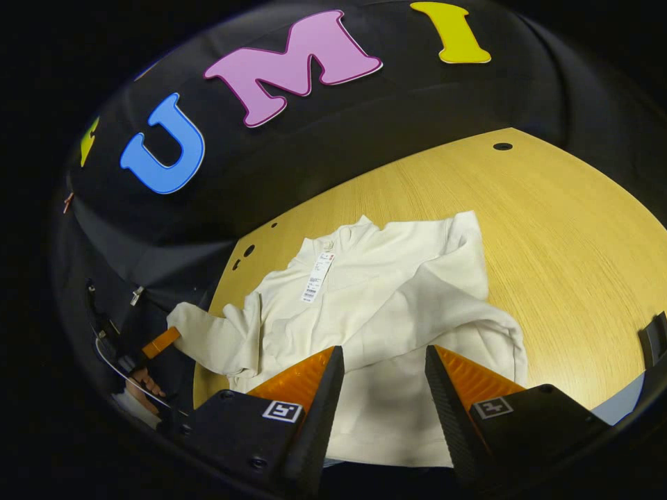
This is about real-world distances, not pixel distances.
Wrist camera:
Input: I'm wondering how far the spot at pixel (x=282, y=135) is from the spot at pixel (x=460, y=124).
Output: Around 51.2 cm, point to point.
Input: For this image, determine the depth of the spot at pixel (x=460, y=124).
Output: Looks like 47.9 cm.
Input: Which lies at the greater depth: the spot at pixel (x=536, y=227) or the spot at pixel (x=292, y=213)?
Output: The spot at pixel (x=292, y=213) is farther.
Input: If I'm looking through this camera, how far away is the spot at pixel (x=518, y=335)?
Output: About 14.6 cm.
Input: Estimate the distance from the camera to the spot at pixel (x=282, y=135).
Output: It's 50.7 cm away.
